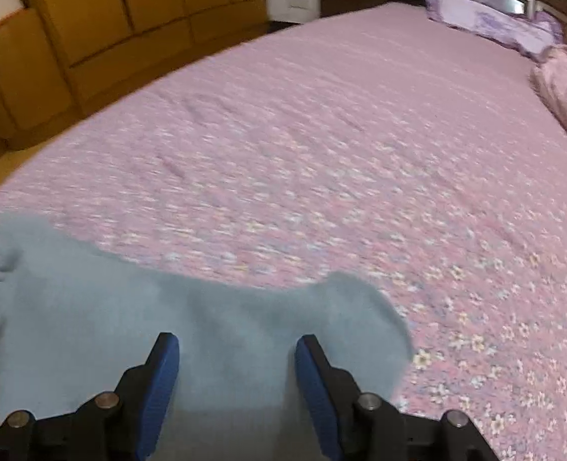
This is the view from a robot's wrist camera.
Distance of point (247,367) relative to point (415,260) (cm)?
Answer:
13.2
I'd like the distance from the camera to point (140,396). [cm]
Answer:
7.1
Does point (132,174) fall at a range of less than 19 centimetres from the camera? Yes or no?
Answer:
No
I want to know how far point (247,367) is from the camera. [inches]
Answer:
5.1
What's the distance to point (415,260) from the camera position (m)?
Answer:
0.196
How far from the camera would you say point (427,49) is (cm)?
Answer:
59.5
